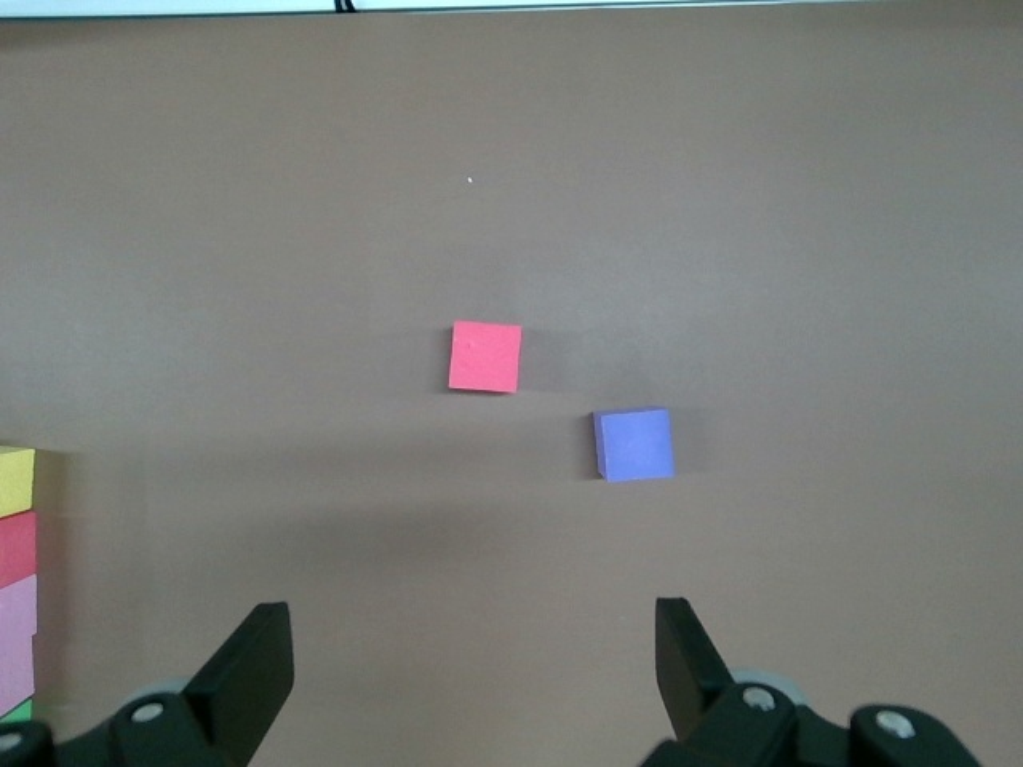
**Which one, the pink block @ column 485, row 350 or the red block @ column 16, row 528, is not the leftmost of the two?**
The pink block.

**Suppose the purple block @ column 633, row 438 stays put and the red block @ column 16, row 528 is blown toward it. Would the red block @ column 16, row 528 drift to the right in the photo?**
Yes.

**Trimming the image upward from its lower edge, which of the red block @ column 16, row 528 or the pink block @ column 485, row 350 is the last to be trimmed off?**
The pink block.

